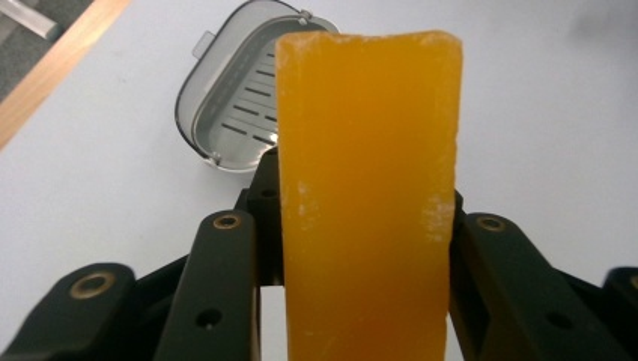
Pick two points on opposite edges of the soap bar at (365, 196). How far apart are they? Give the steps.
Real size: about 3.7 cm
Edge pixels: (282, 196), (453, 196)
Size in the image = 453 - 282 = 171 px
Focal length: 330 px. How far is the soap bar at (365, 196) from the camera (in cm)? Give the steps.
Distance from the camera = focal length * real size / size in the image = 330 * 3.7 / 171 = 7.1 cm
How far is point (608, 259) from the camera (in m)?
0.217
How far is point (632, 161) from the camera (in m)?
0.233
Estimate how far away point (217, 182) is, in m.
0.258
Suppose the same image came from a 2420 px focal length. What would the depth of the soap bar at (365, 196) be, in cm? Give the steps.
Distance from the camera = focal length * real size / size in the image = 2420 * 3.7 / 171 = 52.4 cm
